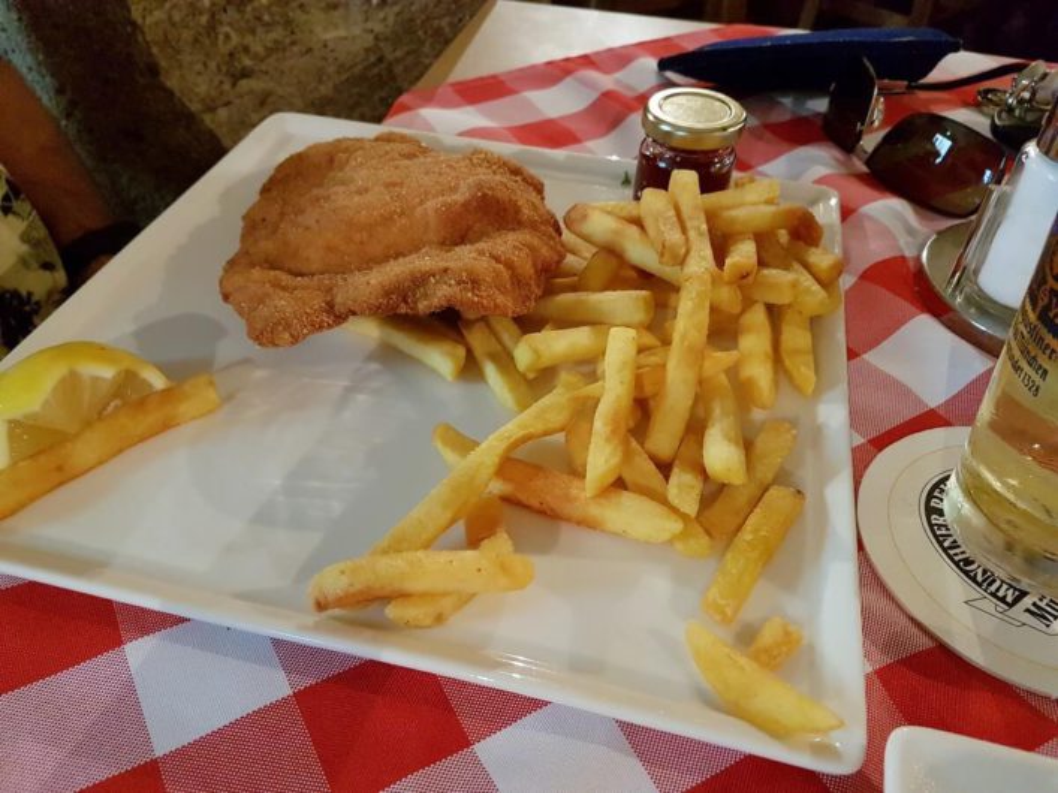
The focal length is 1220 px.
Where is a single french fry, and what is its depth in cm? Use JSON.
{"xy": [569, 494], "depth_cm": 41.5}
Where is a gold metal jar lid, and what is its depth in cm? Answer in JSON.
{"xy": [693, 118], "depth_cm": 53.1}
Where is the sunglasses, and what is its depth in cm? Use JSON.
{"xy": [915, 148], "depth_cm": 61.8}
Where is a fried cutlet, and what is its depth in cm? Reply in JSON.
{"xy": [388, 238], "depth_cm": 48.8}
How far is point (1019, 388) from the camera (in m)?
0.401
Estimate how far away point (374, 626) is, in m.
0.389
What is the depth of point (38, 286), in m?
0.608
